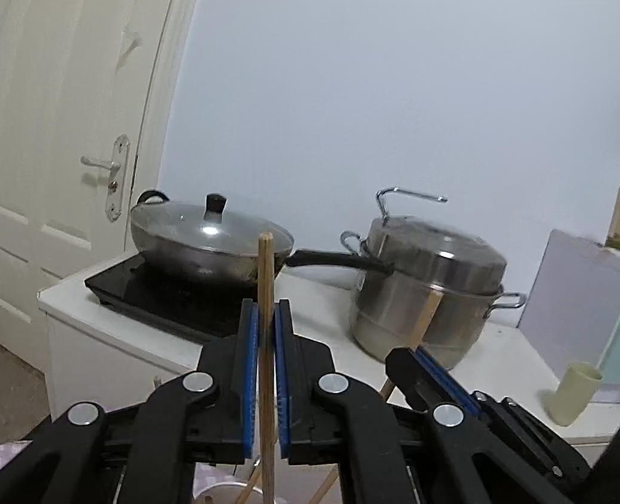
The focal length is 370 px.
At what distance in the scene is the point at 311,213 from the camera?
0.908 meters

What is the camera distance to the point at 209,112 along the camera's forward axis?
2.856ft

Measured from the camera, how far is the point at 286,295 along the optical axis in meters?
0.815

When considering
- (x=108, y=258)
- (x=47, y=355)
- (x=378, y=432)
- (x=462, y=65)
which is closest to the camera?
(x=378, y=432)

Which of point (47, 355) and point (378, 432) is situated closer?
point (378, 432)

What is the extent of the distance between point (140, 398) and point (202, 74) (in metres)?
0.769

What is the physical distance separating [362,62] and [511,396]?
2.614 ft

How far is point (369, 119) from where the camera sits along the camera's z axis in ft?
2.753

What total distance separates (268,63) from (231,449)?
914mm

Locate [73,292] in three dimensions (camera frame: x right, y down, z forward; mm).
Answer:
(-410, 81, 555)

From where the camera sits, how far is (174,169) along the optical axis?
0.917 meters

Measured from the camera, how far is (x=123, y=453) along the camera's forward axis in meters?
0.062

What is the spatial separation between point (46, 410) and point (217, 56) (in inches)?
53.16

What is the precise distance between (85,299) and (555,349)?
99.6 centimetres

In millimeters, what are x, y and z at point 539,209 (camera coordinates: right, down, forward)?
(615, -97, 847)

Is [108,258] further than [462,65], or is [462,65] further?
[108,258]

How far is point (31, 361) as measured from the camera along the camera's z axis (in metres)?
1.183

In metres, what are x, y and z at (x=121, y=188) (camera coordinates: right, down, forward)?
(-0.528, -0.173, 0.937)

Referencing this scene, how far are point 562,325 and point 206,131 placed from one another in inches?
39.59

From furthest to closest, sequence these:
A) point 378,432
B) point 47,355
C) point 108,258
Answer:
1. point 108,258
2. point 47,355
3. point 378,432

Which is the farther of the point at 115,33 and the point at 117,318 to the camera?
the point at 115,33

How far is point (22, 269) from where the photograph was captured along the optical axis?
107.1 centimetres

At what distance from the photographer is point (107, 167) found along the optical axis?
89.4cm
